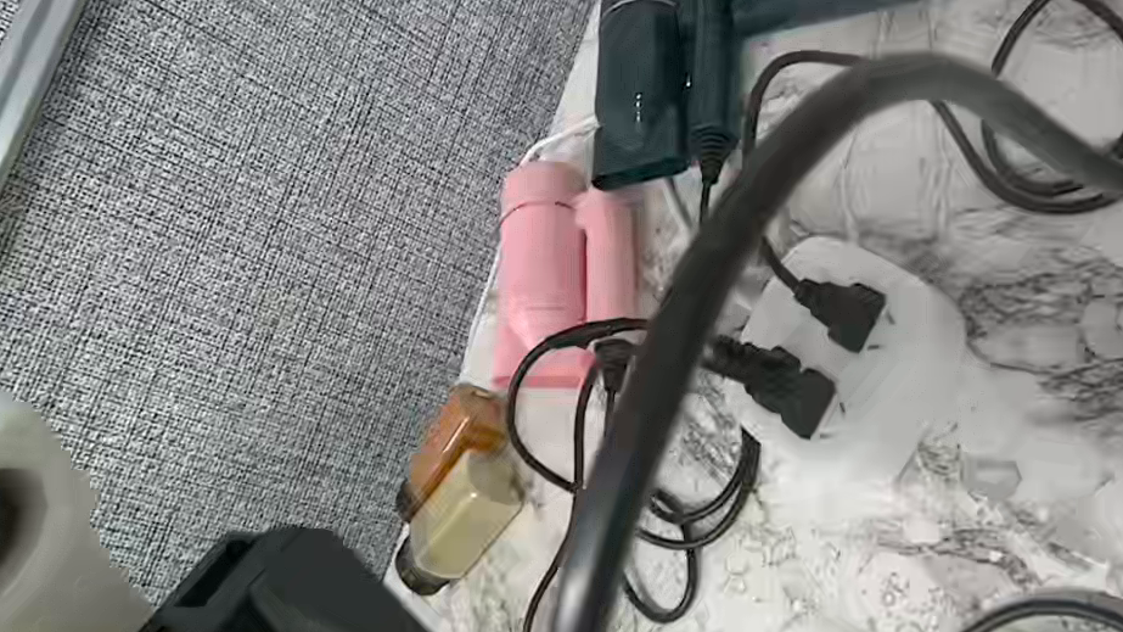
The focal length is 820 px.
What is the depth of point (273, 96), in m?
0.713
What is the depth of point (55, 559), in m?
0.119
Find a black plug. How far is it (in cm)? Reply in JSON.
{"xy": [786, 389], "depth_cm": 37.4}
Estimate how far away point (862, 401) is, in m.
0.358
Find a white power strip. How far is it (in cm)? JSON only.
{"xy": [900, 379], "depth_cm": 34.7}
